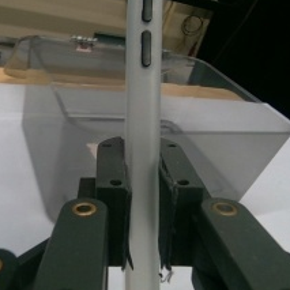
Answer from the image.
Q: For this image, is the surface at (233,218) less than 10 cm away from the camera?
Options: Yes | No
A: Yes
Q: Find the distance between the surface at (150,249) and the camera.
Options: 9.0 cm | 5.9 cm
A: 9.0 cm
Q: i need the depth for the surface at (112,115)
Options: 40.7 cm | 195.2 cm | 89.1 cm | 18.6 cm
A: 40.7 cm
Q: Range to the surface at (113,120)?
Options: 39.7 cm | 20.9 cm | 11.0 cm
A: 39.7 cm
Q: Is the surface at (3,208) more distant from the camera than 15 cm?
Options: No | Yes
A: Yes
